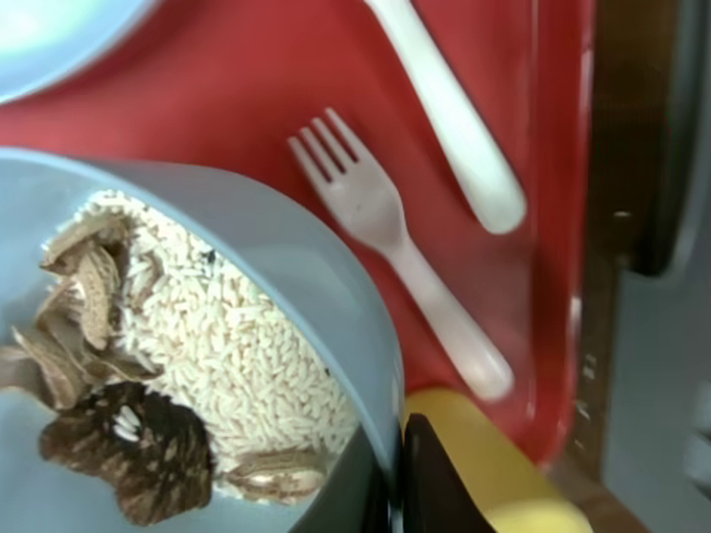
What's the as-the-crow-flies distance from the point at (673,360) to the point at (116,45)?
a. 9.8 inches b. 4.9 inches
a
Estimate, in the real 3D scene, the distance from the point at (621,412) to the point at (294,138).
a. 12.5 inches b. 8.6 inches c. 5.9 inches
b
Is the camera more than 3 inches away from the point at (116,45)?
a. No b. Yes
b
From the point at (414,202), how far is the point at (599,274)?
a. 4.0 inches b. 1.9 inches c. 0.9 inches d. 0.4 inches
a
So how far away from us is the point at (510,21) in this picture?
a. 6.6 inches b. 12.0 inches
a
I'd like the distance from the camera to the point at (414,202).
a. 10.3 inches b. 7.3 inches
b
